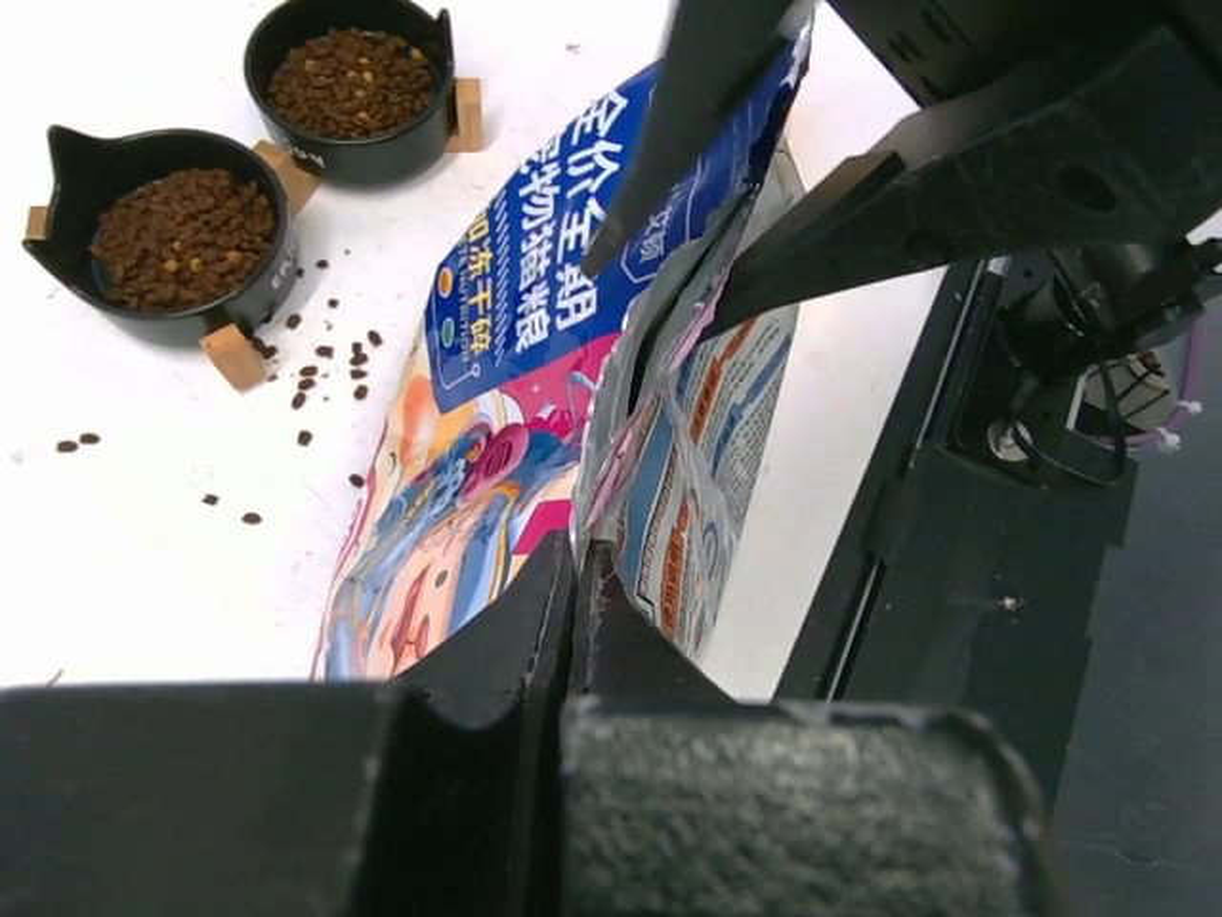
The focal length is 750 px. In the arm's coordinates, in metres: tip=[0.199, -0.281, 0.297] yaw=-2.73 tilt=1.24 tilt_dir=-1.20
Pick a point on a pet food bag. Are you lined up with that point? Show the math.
Pet food bag: at (527, 304)
Spot straight below the gripper: (542, 676)
Offset right in the image ≈ -0.015 m
Offset up in the image ≈ 0.094 m
Image right, in the arm's axes = (cos(yaw), sin(yaw)) = (cos(-2.73), sin(-2.73)) = (-0.916, -0.400)
Image up, in the arm's axes = (-sin(yaw), cos(yaw)) = (0.400, -0.916)
Move = offset right × image right + offset up × image up = -0.015 × (-0.916, -0.400) + 0.094 × (0.400, -0.916) = (0.051, -0.080) m
Target = tip + move = (0.199, -0.281) + (0.051, -0.080) = (0.250, -0.361) m
Distance to move = √(0.051² + (-0.080)²) = 0.095 m
Lined up (within 0.02 m)? 0.095 ≥ 0.02, so no
